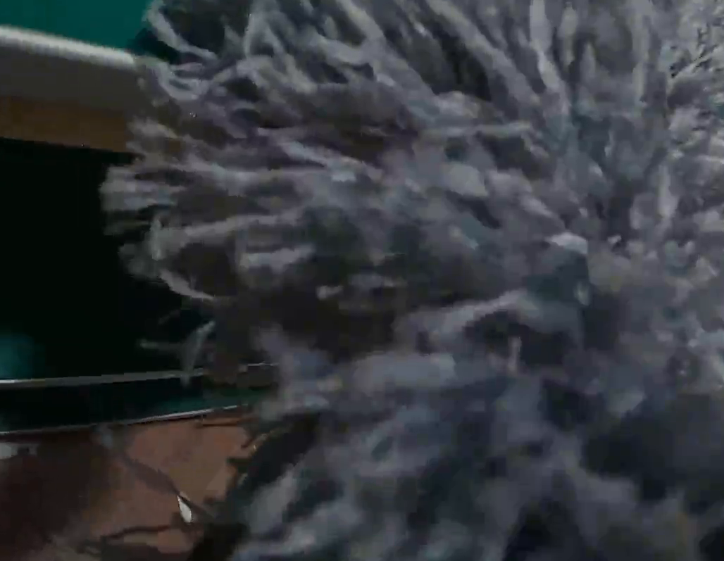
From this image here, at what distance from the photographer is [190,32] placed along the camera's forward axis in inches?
4.12

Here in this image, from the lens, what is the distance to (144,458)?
0.88m

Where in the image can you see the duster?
[470,61]

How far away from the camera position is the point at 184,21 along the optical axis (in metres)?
0.11

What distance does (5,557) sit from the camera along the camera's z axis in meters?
0.76
